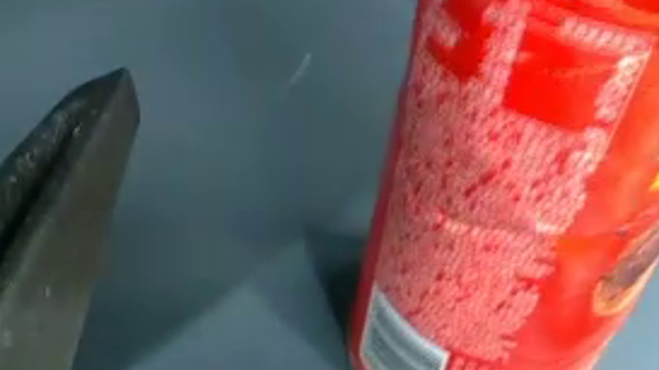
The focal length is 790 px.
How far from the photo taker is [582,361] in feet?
0.586

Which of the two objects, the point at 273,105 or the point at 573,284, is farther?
the point at 273,105

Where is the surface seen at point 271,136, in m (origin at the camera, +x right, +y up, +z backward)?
(-0.019, 0.017, -0.271)

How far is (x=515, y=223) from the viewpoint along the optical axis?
0.149 meters

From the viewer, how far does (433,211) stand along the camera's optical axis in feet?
0.530

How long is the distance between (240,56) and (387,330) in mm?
141

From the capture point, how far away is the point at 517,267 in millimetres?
156

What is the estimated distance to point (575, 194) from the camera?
141 millimetres

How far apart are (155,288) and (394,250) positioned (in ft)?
0.268

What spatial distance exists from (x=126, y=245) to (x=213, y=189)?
0.106 ft

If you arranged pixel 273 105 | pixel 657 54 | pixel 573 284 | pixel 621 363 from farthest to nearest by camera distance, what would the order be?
pixel 273 105, pixel 621 363, pixel 573 284, pixel 657 54

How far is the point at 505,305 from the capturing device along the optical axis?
164 millimetres

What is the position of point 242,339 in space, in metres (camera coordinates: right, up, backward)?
(-0.023, -0.041, -0.221)

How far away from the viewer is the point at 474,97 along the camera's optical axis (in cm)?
13.9

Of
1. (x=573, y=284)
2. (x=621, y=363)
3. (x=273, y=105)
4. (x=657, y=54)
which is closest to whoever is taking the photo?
(x=657, y=54)

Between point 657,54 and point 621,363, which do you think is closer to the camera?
point 657,54

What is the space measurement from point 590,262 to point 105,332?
0.430 feet

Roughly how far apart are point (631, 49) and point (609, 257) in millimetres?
49

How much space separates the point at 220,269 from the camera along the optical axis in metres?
0.235

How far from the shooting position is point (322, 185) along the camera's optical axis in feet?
0.851

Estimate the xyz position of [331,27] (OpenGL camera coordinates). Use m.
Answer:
(0.002, 0.062, -0.311)

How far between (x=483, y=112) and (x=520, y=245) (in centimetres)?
2.9

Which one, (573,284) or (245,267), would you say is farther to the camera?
(245,267)
